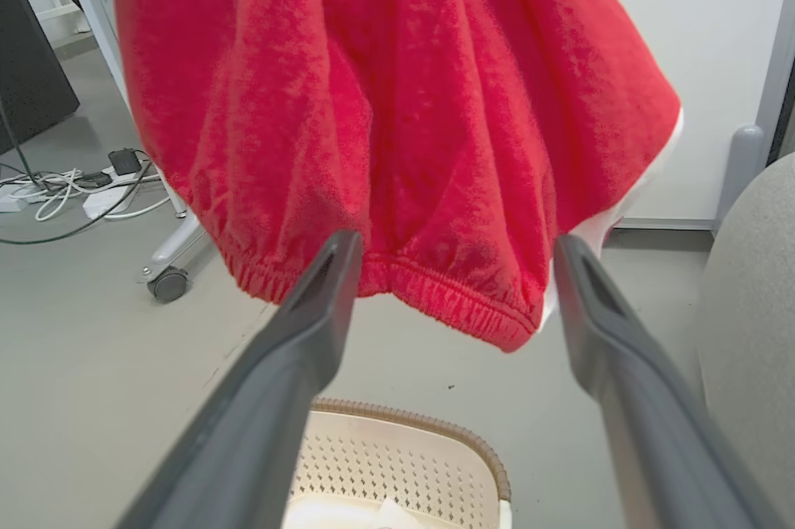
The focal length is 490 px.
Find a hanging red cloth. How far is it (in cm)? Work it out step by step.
Pixel: (385, 67)
Endpoints: (131, 110), (681, 110)
Span in pixels = 681 - 131 = 550 px
Physical span: about 17.6 cm
Depth = focal length * physical span / span in pixels = 490 * 17.6 / 550 = 15.7 cm
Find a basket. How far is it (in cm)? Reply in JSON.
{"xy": [426, 421], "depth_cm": 43.3}
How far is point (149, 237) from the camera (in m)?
1.048
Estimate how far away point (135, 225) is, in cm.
108.9
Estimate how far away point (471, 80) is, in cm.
14.0
